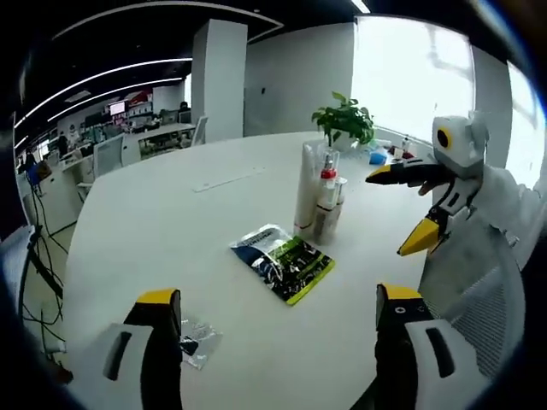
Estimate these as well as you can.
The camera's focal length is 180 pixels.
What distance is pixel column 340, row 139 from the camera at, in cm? 96.7 centimeters.
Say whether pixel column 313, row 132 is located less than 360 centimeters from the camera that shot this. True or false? True.
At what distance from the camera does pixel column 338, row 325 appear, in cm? 19.9 centimeters.
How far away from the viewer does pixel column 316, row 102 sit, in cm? 241.3 centimeters.
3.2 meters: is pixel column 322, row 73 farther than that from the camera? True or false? False.
